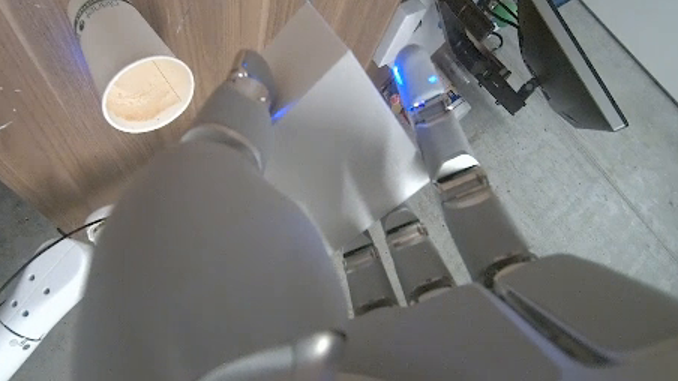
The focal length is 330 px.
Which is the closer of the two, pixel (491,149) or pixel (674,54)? pixel (491,149)
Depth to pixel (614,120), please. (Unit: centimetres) 76.8
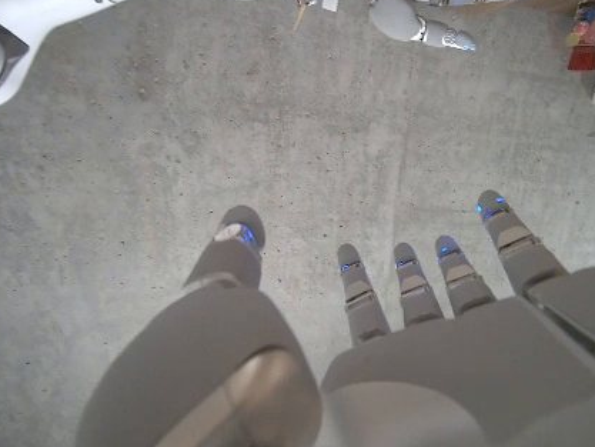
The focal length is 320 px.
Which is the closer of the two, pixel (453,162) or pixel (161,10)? pixel (161,10)
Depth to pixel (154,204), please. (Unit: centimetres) 89.5
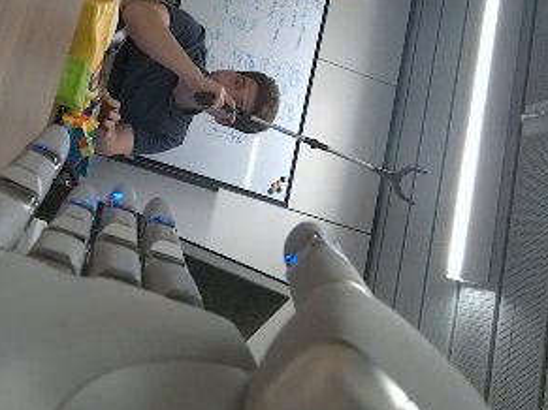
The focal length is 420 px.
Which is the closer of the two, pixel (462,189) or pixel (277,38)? pixel (462,189)
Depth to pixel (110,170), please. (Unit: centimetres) 192.3
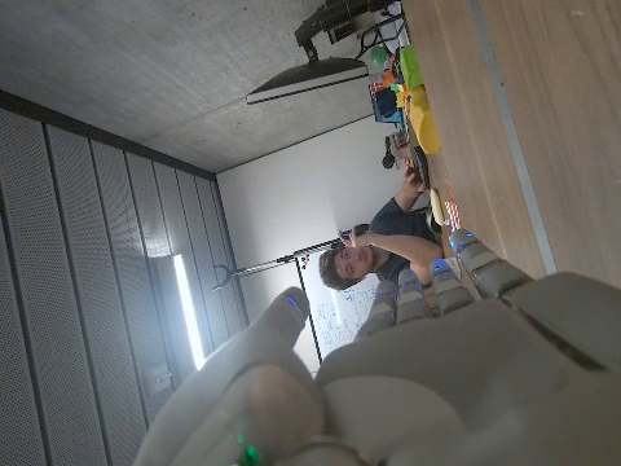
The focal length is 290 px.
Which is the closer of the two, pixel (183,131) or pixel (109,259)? pixel (109,259)
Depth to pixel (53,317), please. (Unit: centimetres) 128.9
